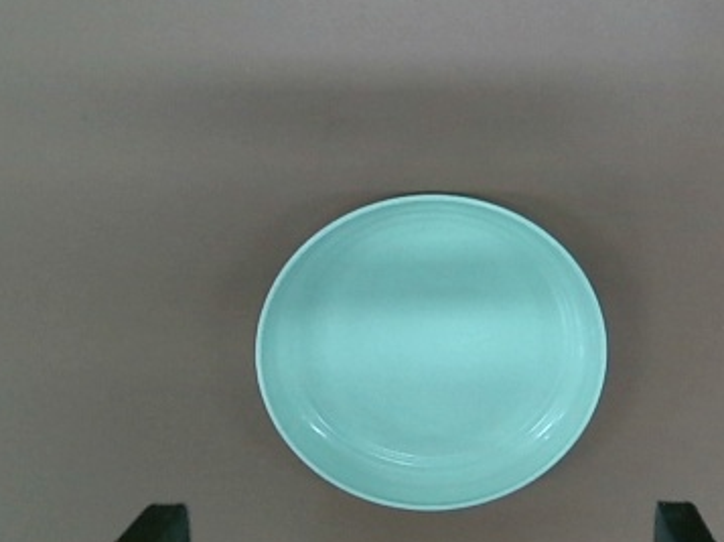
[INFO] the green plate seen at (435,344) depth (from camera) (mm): 464
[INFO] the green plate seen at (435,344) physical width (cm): 19.7
